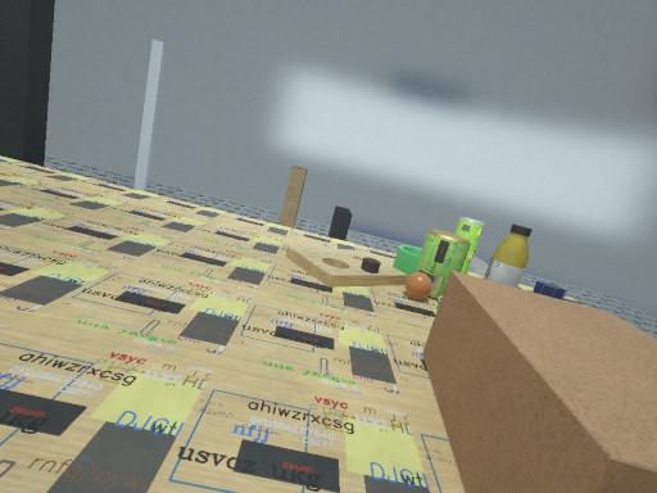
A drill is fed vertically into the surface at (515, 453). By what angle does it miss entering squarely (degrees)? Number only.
90
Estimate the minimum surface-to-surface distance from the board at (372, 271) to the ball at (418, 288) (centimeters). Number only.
3
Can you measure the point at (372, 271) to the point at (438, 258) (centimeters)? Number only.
11
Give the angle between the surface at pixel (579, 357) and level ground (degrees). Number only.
0
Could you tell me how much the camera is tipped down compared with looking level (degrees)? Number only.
13
